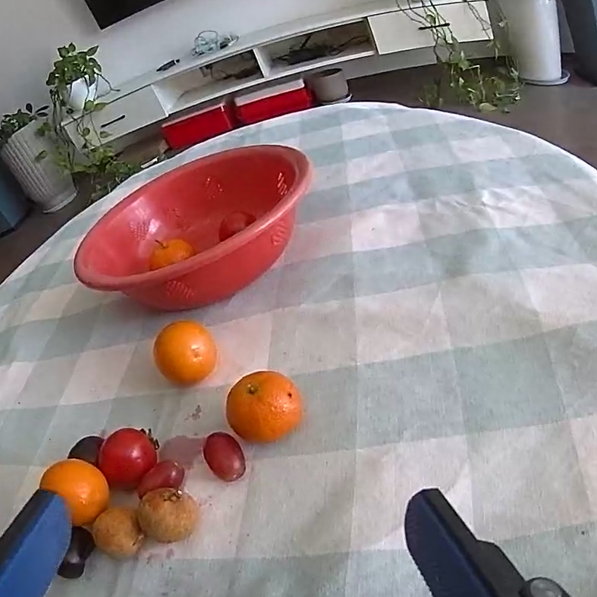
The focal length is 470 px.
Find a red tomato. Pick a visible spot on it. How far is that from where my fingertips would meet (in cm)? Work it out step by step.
Where the fingertips would meet: at (238, 496), depth ~ 12.9 cm
Red tomato: at (130, 451), depth ~ 23.8 cm
Forward = object depth - fingertip depth = 23.8 - 12.9 = 10.9 cm
Right of the fingertips ~ -5.6 cm
Down from the fingertips ~ 0.8 cm
Straight-line distance = sqrt(forward**2 + right**2 + down**2) = sqrt(10.9**2 + (-5.6)**2 + 0.8**2) = 12.3 cm
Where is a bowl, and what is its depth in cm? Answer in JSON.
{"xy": [261, 181], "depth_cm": 37.9}
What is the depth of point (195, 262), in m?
0.269
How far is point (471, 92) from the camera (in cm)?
140.1
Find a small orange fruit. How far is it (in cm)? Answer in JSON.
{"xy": [80, 482], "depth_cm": 21.8}
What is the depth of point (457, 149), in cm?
36.6
